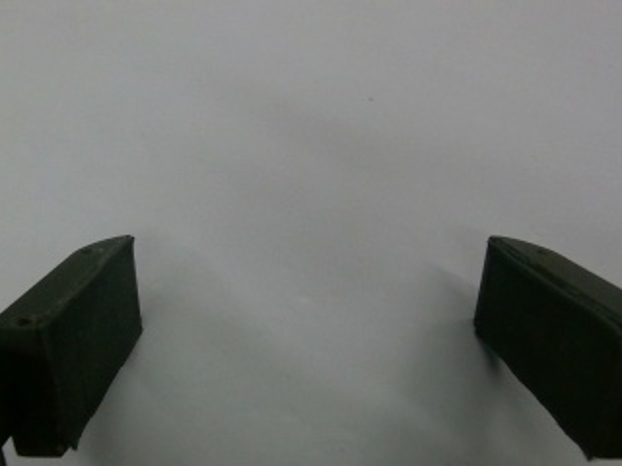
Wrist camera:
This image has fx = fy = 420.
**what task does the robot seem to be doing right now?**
nothing clear, the gripper is just open and empty

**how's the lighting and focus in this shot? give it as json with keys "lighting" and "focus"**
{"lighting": "dim and even", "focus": "a bit soft"}

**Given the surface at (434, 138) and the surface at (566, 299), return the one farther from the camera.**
The surface at (434, 138)

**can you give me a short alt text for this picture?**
open black gripper fingers over a plain pale grey surface

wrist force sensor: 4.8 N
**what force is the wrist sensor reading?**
4.8 N

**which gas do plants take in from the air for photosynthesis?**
carbon dioxide

